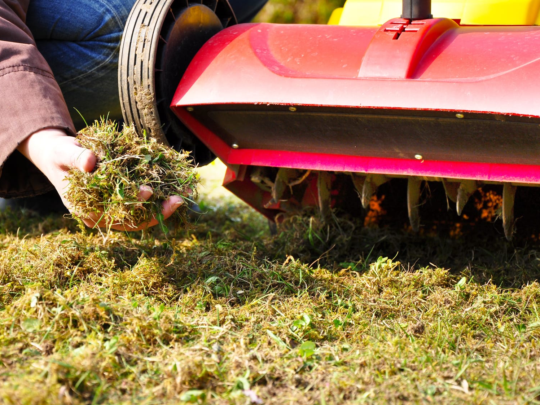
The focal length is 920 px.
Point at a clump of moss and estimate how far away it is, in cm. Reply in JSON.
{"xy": [129, 176], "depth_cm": 77.5}
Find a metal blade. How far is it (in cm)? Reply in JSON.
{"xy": [508, 210], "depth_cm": 86.5}
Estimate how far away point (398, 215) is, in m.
0.99
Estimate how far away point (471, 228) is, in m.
0.96
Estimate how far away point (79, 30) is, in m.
1.02
